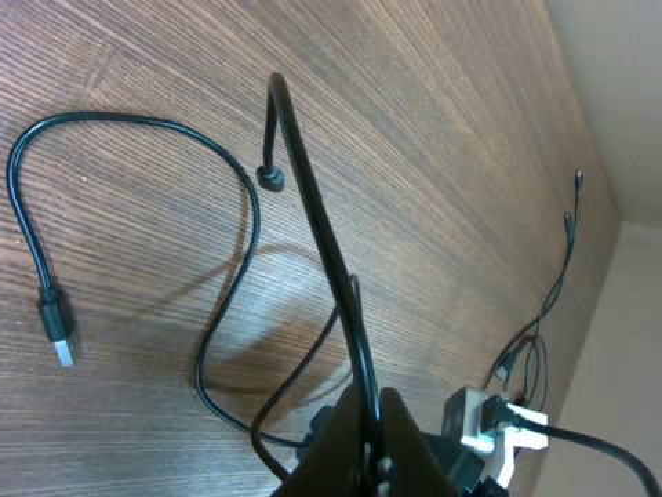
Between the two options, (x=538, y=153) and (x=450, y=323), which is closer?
(x=450, y=323)

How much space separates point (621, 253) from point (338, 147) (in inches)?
31.49

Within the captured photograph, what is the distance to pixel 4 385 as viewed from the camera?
0.19 m

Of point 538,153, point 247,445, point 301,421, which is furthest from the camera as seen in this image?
point 538,153

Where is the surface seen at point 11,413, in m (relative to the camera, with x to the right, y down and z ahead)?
(-0.126, 0.066, 0.190)

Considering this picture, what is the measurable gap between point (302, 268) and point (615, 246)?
0.81 metres

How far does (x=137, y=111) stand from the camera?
19.6 cm

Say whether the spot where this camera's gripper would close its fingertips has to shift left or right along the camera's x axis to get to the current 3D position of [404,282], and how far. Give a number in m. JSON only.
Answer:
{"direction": "right", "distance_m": 0.051}

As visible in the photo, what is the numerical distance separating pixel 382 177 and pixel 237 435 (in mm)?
189

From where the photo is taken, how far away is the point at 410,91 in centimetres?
31.3

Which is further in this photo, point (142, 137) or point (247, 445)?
point (247, 445)

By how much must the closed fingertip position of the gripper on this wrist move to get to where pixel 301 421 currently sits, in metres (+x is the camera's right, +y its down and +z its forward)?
(-0.028, 0.084, 0.214)

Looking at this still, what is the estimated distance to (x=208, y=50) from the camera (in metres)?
0.21

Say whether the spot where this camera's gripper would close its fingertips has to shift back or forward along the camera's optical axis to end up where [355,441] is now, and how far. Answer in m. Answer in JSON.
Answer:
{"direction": "back", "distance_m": 0.026}

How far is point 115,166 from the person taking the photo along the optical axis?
19.5 centimetres

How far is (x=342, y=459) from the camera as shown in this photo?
0.06 metres

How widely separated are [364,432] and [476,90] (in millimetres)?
361

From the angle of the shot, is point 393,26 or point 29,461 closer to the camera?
point 29,461

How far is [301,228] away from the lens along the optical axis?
272mm

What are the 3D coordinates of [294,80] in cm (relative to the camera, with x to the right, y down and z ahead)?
(-1.9, -9.1, 24.5)

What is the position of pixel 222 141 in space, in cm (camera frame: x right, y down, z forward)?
(-5.2, -5.2, 22.5)

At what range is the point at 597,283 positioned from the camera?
803 millimetres

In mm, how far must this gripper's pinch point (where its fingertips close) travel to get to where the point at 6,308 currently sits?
157

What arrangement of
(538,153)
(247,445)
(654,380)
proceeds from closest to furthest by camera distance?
(247,445) < (538,153) < (654,380)

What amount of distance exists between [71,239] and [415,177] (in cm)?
23.0

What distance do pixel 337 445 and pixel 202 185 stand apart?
178 millimetres

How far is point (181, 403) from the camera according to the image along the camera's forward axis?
0.793 ft
